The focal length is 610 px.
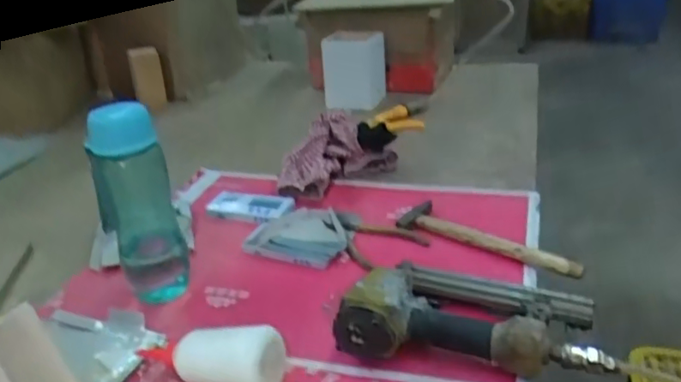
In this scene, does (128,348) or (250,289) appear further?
(250,289)

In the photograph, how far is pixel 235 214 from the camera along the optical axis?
902 mm

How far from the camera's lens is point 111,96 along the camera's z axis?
152.7 cm

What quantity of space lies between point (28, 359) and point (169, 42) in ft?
3.285

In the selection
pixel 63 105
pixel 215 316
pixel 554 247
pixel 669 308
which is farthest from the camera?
pixel 554 247

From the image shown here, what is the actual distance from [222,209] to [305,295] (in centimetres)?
24.7

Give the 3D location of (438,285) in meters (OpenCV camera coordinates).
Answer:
(0.109, 0.105, 0.669)

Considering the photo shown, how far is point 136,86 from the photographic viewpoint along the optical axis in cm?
140.0

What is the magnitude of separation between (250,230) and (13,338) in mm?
387

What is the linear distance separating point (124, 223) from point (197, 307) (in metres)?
0.133

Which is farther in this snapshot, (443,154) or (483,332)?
(443,154)

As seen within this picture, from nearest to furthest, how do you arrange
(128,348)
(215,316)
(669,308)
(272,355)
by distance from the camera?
1. (272,355)
2. (128,348)
3. (215,316)
4. (669,308)

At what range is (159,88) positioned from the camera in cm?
136.3

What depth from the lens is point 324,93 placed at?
1.530 m

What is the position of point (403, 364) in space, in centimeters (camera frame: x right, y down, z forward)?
(6.0, 16.7, 58.1)

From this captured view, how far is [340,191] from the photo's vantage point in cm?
99.0

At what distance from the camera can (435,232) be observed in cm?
80.9

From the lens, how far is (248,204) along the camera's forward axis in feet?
3.013

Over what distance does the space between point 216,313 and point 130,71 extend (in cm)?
86.9

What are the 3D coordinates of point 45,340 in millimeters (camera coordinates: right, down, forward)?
(-261, 132, 534)

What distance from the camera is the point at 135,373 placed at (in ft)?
2.030

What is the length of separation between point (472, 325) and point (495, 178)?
53.5 cm

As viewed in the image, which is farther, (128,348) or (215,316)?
(215,316)
